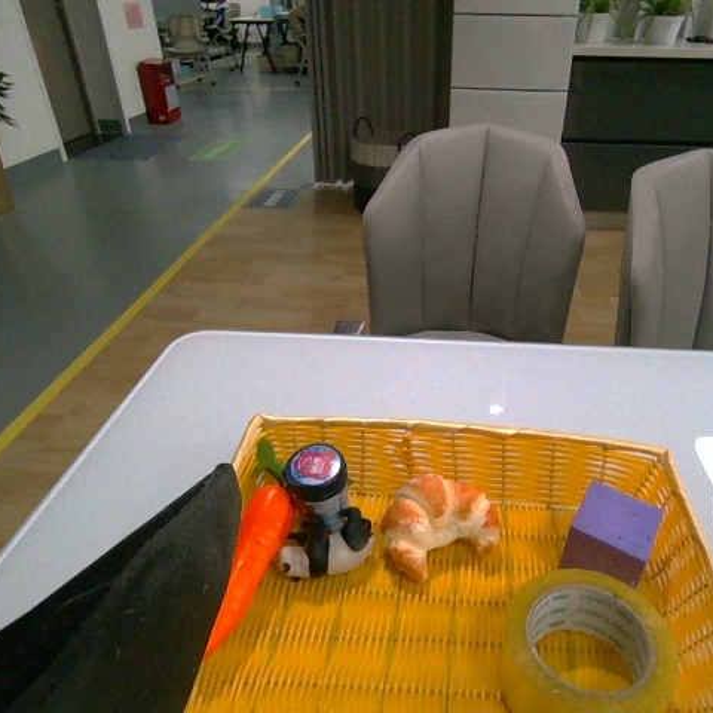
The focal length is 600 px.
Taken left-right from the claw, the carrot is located 12 centimetres to the left.
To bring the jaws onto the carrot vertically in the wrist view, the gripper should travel 26 centimetres down.
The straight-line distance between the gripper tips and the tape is 36 centimetres.
